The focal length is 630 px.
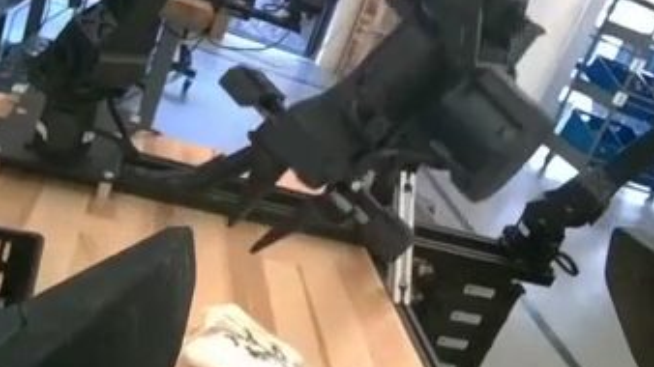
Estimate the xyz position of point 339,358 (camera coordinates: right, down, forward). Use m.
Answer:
(0.012, 0.155, 0.570)

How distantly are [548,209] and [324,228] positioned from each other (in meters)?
0.311

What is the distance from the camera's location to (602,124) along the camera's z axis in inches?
178.21

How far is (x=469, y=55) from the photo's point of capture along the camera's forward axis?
39.2 centimetres

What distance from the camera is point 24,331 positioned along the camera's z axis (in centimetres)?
6.9

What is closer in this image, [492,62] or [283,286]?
[492,62]

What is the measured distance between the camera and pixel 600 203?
0.808 meters

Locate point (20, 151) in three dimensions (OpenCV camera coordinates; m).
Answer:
(-0.310, -0.033, 0.647)

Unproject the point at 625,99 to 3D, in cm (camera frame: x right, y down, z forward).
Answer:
(219.4, -61.7, 445.8)

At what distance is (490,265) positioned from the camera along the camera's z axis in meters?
0.838

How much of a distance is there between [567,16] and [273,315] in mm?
4411

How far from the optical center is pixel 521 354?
8.038ft

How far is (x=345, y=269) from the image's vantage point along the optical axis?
2.366 feet

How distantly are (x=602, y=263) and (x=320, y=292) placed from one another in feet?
11.453

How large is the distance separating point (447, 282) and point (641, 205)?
4.114m

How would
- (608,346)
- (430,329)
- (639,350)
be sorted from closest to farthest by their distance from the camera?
(639,350)
(430,329)
(608,346)

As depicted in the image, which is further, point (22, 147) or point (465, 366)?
point (465, 366)

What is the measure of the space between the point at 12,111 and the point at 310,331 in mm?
406

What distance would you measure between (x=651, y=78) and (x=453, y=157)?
4.721 metres

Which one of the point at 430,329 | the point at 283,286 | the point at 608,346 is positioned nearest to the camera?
the point at 283,286

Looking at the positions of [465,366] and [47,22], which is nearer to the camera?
[465,366]

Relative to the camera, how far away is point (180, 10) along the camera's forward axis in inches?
73.54

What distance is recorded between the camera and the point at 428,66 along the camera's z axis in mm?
408
